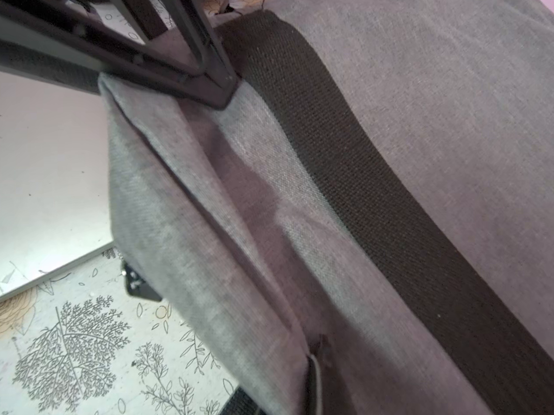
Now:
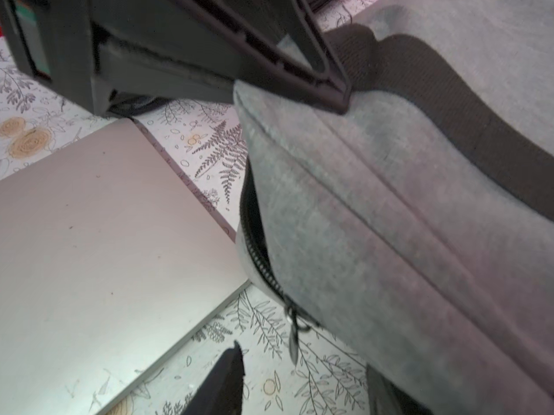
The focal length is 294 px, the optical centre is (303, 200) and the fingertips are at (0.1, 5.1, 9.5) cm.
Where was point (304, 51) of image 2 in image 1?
[186, 39]
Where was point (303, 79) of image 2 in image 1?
[168, 74]
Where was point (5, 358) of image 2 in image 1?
out of view
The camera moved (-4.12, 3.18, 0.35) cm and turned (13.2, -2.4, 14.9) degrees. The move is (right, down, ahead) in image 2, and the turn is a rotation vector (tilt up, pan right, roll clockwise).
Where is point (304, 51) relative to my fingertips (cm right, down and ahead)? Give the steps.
Same point in image 1: (186, 39)
Lens distortion: small
Without the rotation = (186, 39) rotated by (-13.2, 2.4, -14.9) degrees = (183, 149)
Shift in x = 183 − 304 = -121 px
Pixels from centre = 183 − 303 = -120 px
Depth = (focal length × move right − pixels from centre × move ahead) ÷ shift = (294 × (-4.12) − (-120) × 0.35) ÷ (-121) = (-1211.28 − (-42)) ÷ (-121) = -1169.28 ÷ (-121) = 9.7 cm
Right of the camera ≈ 0.0 cm
Down from the camera ≈ -4.6 cm
From the fingertips = (right, down, depth) − fingertips = (0.0, -4.6, 9.7) − (0.1, 5.1, 9.5) = (-0.1, -9.7, 0.2) cm
If I closed now, would that point be between the fingertips? no
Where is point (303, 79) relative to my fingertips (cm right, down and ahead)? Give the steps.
Same point in image 1: (168, 74)
Lens distortion: small
Without the rotation = (168, 74) rotated by (-13.2, 2.4, -14.9) degrees = (172, 183)
Shift in x = 172 − 303 = -131 px
Pixels from centre = 172 − 303 = -131 px
Depth = (focal length × move right − pixels from centre × move ahead) ÷ shift = (294 × (-4.12) − (-131) × 0.35) ÷ (-131) = (-1211.28 − (-45.85)) ÷ (-131) = -1165.43 ÷ (-131) = 8.9 cm
Right of the camera ≈ 0.0 cm
Down from the camera ≈ -3.4 cm
From the fingertips = (right, down, depth) − fingertips = (0.0, -3.4, 8.9) − (0.1, 5.1, 9.5) = (-0.1, -8.5, -0.6) cm
If I closed now, would that point be between the fingertips? no
